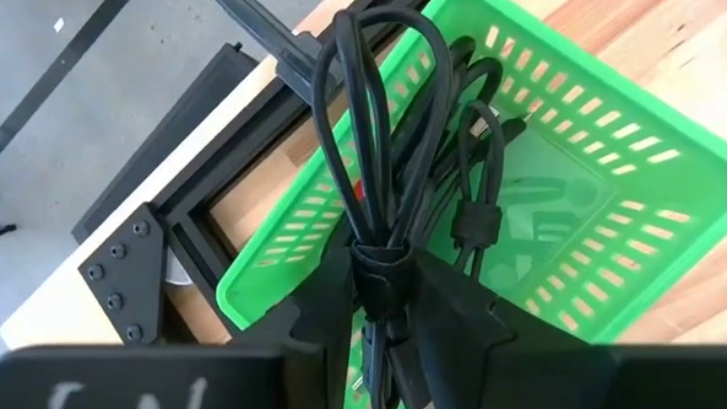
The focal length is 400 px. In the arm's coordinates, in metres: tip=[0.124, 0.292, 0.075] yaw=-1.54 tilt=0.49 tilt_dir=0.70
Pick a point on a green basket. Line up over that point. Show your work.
Green basket: at (617, 202)
Spot straight below the gripper: (383, 268)
Error right in the picture ≈ 0.081 m
Error up in the picture ≈ 0.019 m
Picture right, in the arm's axes = (cos(yaw), sin(yaw)) = (cos(-1.54), sin(-1.54)) = (0.031, -1.000)
Picture up, in the arm's axes = (-sin(yaw), cos(yaw)) = (1.000, 0.031)
Move = error right · picture right + error up · picture up = 0.081 · (0.031, -1.000) + 0.019 · (1.000, 0.031) = (0.022, -0.080) m
Goal = tip + move = (0.124, 0.292) + (0.022, -0.080) = (0.146, 0.212) m
Distance to move = √(0.022² + (-0.080)²) = 0.083 m
Lined up already (within 0.02 m)? 0.083 ≥ 0.02, so no
